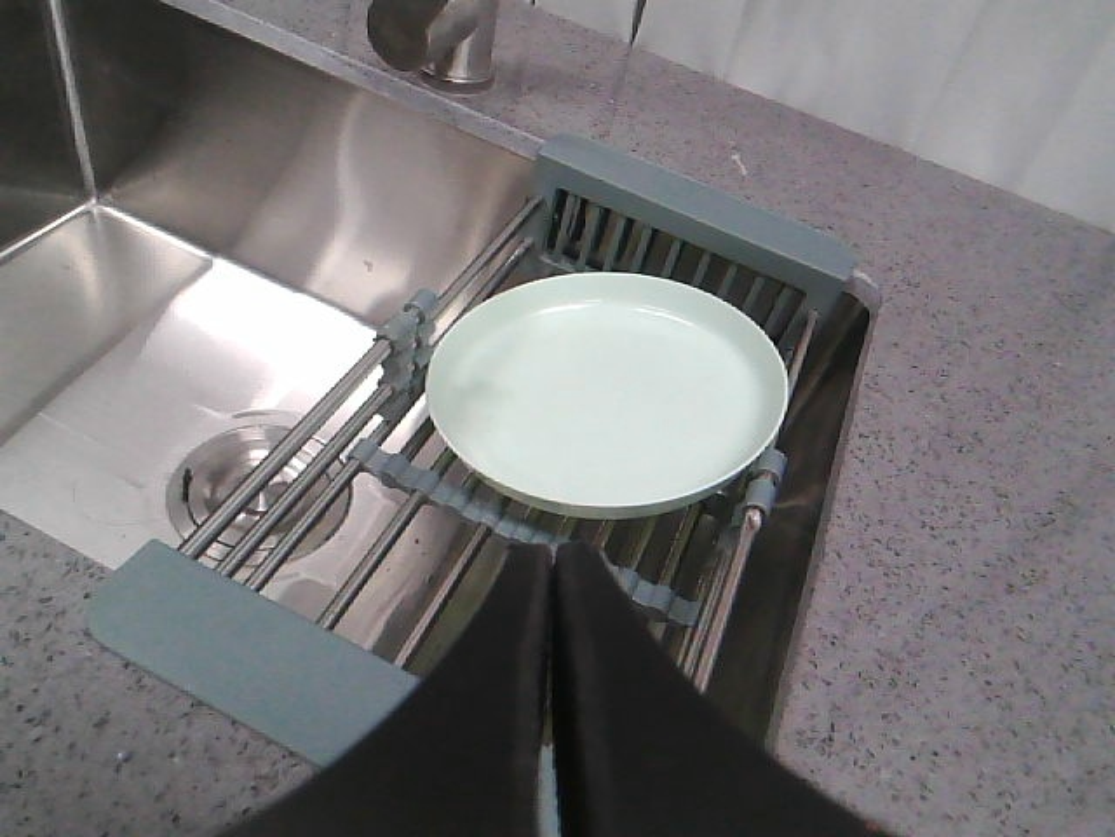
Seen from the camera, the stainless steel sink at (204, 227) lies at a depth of 0.665m.
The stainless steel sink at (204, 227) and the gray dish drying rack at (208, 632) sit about 0.475m from each other.
